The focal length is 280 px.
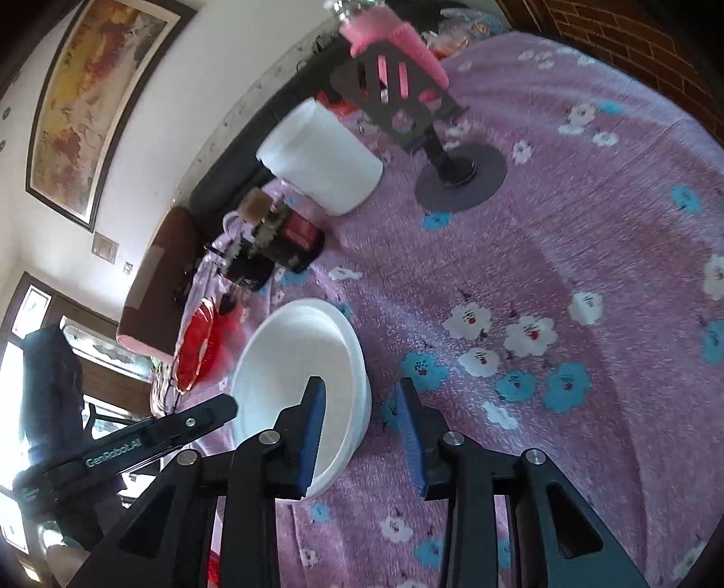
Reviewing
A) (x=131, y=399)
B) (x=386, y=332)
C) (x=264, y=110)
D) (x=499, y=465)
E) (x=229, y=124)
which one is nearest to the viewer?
(x=499, y=465)

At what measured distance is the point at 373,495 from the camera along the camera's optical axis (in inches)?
5.73

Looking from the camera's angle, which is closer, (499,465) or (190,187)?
(499,465)

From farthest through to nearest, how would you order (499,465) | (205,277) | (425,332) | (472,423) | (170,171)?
(170,171) → (205,277) → (425,332) → (472,423) → (499,465)

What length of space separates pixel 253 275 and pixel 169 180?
5.775 feet

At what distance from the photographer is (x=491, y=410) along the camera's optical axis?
0.124m

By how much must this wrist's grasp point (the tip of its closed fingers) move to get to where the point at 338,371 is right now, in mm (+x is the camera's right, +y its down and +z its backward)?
(-13, 1, -45)

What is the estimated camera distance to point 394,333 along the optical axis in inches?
7.14

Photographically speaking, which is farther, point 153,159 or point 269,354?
point 153,159

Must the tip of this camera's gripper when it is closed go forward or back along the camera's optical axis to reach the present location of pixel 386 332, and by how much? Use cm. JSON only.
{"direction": "forward", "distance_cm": 5.7}

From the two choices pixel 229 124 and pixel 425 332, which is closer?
pixel 425 332

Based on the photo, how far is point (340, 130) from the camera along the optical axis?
0.219 m

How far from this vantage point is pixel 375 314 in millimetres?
198

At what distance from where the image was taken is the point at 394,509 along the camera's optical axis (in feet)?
0.438

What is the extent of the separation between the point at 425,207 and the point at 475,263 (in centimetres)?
7.4

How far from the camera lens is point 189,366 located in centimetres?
42.3

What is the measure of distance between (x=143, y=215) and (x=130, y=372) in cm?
201.4

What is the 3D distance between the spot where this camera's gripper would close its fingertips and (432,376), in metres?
0.048

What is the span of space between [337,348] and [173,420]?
113mm

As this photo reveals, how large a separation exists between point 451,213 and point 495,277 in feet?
0.221

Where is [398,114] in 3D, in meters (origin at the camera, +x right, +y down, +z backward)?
(0.029, -0.138, -0.157)

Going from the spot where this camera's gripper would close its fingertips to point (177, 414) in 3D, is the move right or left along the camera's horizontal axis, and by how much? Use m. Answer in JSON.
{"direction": "left", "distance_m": 0.111}

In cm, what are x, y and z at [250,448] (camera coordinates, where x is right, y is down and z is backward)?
(-3.1, 3.9, -6.9)

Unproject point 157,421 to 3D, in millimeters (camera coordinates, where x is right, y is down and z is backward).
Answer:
(-109, 60, -114)

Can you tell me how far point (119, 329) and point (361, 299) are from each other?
1485 mm

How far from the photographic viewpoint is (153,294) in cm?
121.4

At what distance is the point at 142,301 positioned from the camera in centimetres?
115.0
